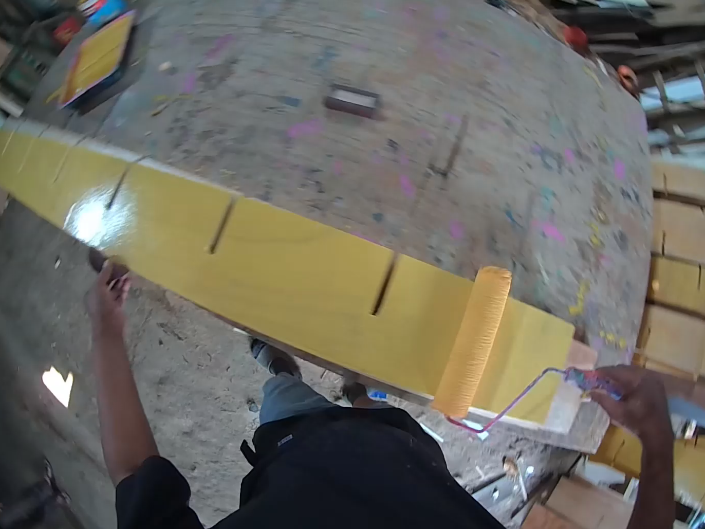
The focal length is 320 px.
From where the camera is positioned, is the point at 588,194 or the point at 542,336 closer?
the point at 542,336

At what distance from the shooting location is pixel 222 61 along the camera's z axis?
667 millimetres

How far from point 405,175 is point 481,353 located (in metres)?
0.372

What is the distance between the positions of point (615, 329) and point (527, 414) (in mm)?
357

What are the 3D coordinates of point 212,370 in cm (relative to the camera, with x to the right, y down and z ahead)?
(-66.6, 49.1, 133.3)

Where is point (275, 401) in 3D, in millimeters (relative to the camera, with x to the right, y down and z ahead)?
(-179, 313, 666)

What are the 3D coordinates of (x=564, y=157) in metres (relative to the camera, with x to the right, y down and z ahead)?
(0.530, -0.279, 0.634)

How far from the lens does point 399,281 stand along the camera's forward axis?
0.496 meters

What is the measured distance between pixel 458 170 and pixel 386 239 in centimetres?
22.2

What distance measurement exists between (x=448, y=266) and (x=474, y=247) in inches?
2.84

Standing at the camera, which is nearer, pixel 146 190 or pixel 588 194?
pixel 146 190

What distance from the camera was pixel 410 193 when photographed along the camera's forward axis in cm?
60.7

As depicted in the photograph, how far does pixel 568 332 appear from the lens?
48.0 centimetres

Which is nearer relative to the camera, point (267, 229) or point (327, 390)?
point (267, 229)

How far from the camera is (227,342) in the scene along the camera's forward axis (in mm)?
1361

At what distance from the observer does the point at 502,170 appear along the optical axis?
62.2cm

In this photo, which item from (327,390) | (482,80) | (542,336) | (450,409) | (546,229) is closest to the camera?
(450,409)

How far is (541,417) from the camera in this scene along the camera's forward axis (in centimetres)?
47.1

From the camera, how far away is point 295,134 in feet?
2.038

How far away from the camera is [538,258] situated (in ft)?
1.937

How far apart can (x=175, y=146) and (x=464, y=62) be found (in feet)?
2.447

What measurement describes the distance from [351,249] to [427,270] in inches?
4.99

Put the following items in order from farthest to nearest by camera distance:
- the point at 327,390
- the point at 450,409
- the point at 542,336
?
the point at 327,390 → the point at 542,336 → the point at 450,409
